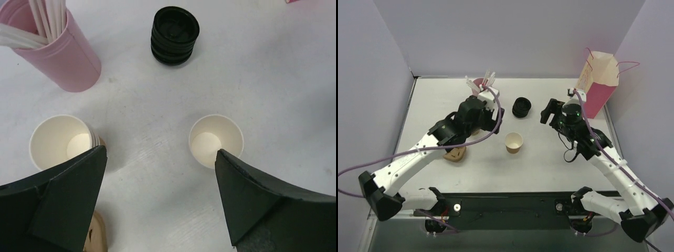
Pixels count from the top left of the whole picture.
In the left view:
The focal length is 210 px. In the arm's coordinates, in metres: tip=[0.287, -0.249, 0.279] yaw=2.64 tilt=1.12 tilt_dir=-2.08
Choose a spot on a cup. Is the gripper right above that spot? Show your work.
Cup: at (216, 140)
Going straight down, the gripper lands at: (164, 168)
Offset right in the image ≈ 0.104 m
Offset up in the image ≈ 0.056 m
Image right, in the arm's axes = (cos(yaw), sin(yaw)) = (cos(2.64), sin(2.64)) = (-0.877, 0.481)
Image up, in the arm's axes = (-sin(yaw), cos(yaw)) = (-0.481, -0.877)
Move = offset right × image right + offset up × image up = 0.104 × (-0.877, 0.481) + 0.056 × (-0.481, -0.877) = (-0.118, 0.001) m
Target = tip + move = (0.287, -0.249) + (-0.118, 0.001) = (0.169, -0.248) m
Distance to move = √((-0.118)² + 0.001²) = 0.118 m
Lined up (within 0.02 m)? 0.118 ≥ 0.02, so no
